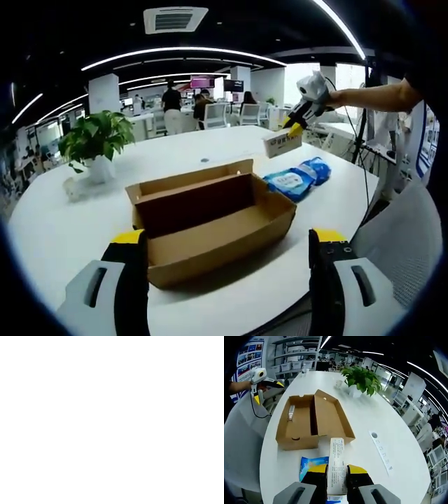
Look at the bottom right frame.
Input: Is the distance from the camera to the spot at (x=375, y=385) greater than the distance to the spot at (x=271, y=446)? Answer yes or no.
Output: Yes.
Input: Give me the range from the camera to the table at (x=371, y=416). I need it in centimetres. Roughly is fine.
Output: Its depth is about 55 centimetres.
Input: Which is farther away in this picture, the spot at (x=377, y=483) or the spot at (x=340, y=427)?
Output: The spot at (x=340, y=427).
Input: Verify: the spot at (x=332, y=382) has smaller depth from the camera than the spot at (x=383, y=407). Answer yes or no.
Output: No.
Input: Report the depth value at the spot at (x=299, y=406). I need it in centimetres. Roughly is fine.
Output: Its depth is about 47 centimetres.
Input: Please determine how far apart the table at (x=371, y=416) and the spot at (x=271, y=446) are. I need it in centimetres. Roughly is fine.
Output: Estimated: 64 centimetres.
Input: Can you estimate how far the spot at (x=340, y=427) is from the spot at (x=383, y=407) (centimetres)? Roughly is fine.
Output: Around 61 centimetres, point to point.
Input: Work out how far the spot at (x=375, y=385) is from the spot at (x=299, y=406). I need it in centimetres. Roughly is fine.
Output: Just about 59 centimetres.
